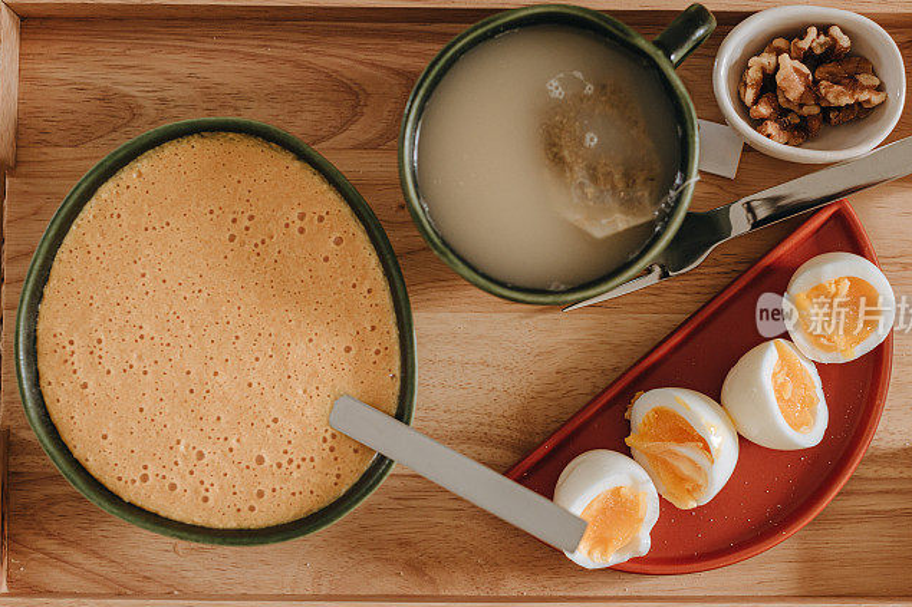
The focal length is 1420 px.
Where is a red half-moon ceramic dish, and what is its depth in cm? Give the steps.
Pixel: (759, 469)
Opposite edges: (618, 567), (873, 251)
Size in the image = √((873 − 618)² + (567 − 251)²) = 406 px
True size ≈ 17.8 cm
Distance from the camera = focal length × true size / size in the image = 1420 × 17.8 / 406 = 62.3 cm
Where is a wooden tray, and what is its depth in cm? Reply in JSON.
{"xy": [461, 332], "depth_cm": 62.2}
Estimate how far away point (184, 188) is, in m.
0.581
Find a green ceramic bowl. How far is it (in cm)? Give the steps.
Pixel: (32, 336)
Opposite edges: (164, 126), (233, 543)
Size in the image = √((233 − 164)² + (543 − 126)²) = 423 px
True size ≈ 17.1 cm
Distance from the camera = focal length × true size / size in the image = 1420 × 17.1 / 423 = 57.4 cm
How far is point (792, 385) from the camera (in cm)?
60.4
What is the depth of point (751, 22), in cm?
60.4
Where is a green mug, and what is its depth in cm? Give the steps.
Pixel: (621, 38)
Opposite edges: (428, 244), (713, 17)
Size in the image = √((713 − 428)² + (244 − 17)²) = 364 px
True size ≈ 14.2 cm
Distance from the camera = focal length × true size / size in the image = 1420 × 14.2 / 364 = 55.4 cm
